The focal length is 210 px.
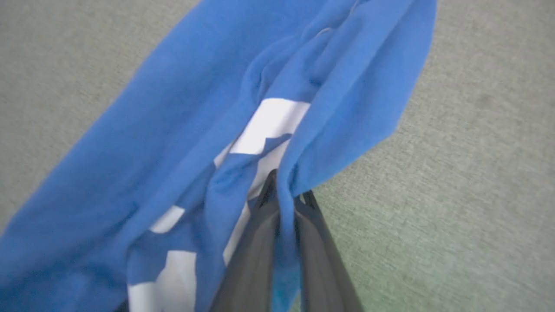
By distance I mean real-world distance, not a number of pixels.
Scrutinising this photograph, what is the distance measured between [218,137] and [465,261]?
0.13 m

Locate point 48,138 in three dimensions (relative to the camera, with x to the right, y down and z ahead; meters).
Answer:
(-0.131, -0.009, 0.116)

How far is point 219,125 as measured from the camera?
105mm

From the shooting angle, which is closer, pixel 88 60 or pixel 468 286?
pixel 468 286

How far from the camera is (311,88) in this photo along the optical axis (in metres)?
0.10

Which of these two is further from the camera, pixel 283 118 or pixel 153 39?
pixel 153 39

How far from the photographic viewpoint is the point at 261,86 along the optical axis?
10.8cm

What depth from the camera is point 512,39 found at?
0.12 m

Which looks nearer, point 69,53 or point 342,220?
point 342,220

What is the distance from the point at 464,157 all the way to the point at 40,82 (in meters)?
0.24

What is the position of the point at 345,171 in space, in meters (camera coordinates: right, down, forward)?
(0.033, 0.008, 0.104)

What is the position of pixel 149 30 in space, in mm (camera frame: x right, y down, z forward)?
(-76, -74, 124)

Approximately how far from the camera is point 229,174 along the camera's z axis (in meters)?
0.10

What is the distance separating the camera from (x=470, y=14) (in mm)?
122

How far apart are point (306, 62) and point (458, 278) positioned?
0.399 feet

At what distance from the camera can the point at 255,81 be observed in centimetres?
11.0

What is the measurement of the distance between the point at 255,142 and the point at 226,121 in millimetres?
18

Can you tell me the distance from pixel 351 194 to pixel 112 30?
0.548ft

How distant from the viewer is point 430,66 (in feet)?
0.37

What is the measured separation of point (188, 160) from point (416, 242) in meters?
0.11

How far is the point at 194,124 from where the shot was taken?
0.11 metres
